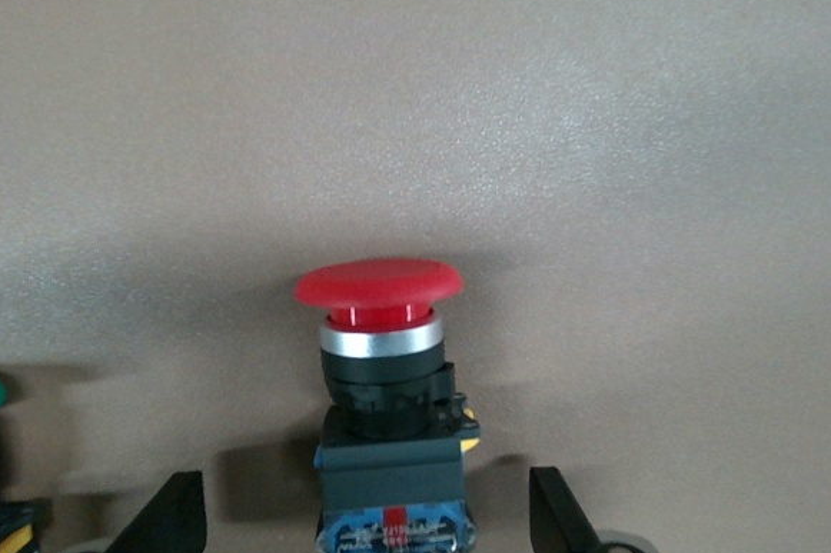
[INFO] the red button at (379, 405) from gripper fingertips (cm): 4.9
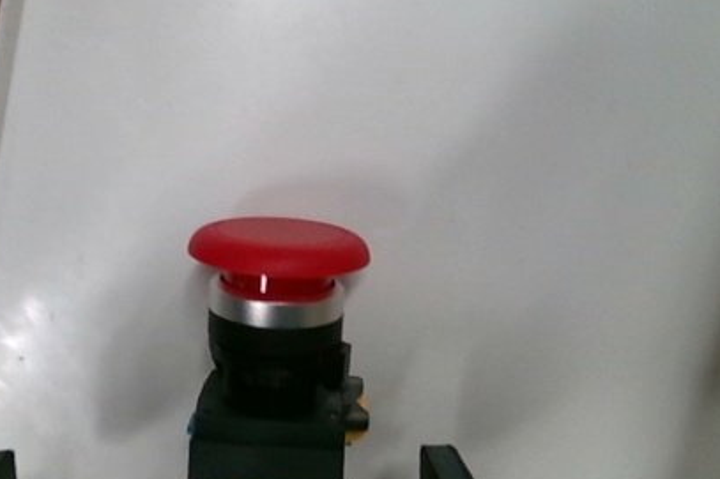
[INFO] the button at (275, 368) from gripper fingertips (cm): 3.2
